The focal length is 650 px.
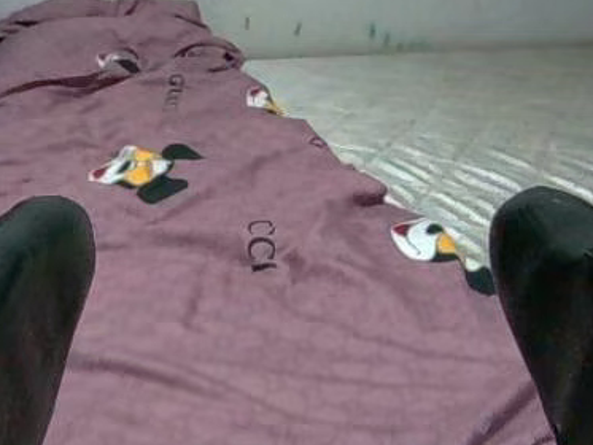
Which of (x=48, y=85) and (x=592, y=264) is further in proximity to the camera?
(x=48, y=85)

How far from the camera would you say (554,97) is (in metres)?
1.115

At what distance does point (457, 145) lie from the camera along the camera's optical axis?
33.68 inches

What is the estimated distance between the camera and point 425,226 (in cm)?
56.4

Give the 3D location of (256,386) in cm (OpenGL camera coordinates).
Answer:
(-2.3, -9.2, -36.6)

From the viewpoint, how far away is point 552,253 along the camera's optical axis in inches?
3.33

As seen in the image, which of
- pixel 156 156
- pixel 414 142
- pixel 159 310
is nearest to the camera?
pixel 159 310

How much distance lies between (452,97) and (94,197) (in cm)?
67.7

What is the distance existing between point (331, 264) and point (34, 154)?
16.08 inches

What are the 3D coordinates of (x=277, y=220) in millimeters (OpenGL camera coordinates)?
(-17, 2, -571)

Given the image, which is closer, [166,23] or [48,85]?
[48,85]

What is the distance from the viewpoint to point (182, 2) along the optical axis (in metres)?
1.260

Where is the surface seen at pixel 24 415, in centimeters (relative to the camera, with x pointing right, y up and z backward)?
(-3.2, -2.3, -7.5)

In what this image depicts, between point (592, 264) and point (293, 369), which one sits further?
point (293, 369)

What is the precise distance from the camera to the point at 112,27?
112.4 centimetres

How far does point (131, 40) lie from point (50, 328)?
3.624ft

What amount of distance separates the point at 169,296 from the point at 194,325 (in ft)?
0.138

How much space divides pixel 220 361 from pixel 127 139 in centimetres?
45.0

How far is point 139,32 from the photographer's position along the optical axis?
44.50 inches

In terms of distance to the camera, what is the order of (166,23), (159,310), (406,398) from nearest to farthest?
(406,398)
(159,310)
(166,23)

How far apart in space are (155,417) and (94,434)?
3.1 centimetres

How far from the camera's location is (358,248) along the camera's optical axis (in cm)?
51.9

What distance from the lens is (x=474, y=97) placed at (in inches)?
43.39
